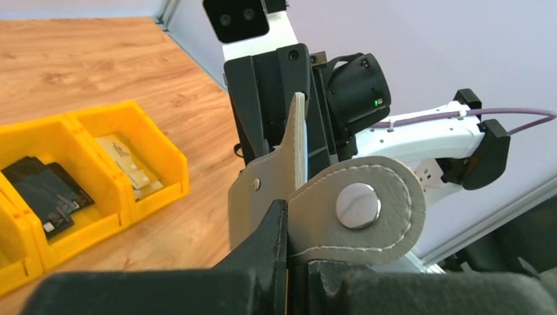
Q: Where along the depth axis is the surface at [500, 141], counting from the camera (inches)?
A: 15.6 in.
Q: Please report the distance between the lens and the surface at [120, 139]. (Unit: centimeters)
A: 62.2 cm.
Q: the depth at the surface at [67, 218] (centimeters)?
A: 47.7 cm.
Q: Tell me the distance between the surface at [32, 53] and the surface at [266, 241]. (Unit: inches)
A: 29.2 in.
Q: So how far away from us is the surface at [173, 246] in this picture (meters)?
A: 0.560 m.
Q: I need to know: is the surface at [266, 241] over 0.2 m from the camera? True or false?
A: False.
